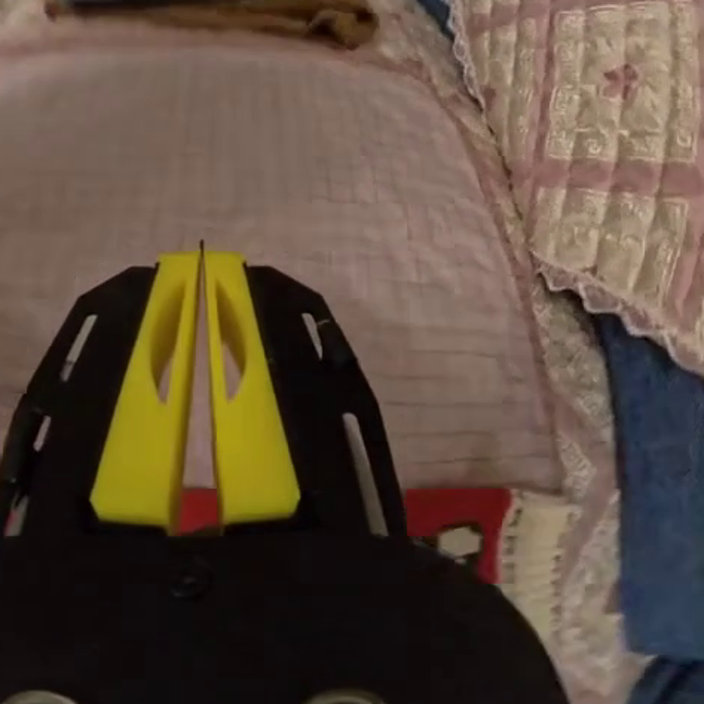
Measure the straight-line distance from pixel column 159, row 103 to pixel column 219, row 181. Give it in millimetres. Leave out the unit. 120
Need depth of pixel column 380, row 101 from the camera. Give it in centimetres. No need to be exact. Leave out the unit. 41
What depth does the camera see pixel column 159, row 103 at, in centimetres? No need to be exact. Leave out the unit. 32
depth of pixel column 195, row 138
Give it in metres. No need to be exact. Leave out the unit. 0.32
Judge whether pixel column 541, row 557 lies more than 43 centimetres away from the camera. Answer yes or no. no
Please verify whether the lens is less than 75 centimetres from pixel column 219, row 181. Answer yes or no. yes
